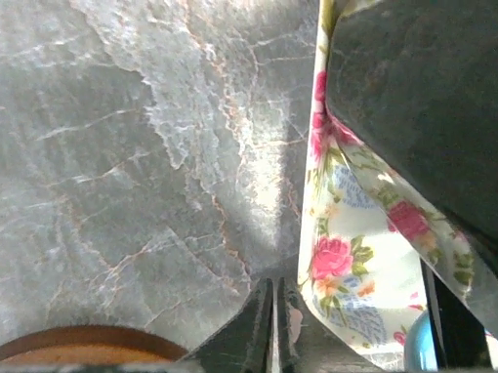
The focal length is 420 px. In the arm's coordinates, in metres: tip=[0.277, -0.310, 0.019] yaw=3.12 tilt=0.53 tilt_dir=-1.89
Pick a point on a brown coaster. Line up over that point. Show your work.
Brown coaster: at (82, 344)
Going straight down, the gripper lands at: (271, 278)
Gap right in the image ≈ -0.065 m
Gap up in the image ≈ -0.011 m
Image right, in the arm's axes = (cos(yaw), sin(yaw)) = (cos(3.12), sin(3.12)) = (-1.000, 0.022)
Image up, in the arm's axes = (-sin(yaw), cos(yaw)) = (-0.022, -1.000)
Move = gap right × image right + gap up × image up = -0.065 × (-1.000, 0.022) + (-0.011) × (-0.022, -1.000) = (0.065, 0.010) m
New position = tip + move = (0.277, -0.310) + (0.065, 0.010) = (0.342, -0.300) m
Distance to move = √(0.065² + 0.010²) = 0.066 m
Lined up to begin with (within 0.02 m)? 0.066 ≥ 0.02, so no
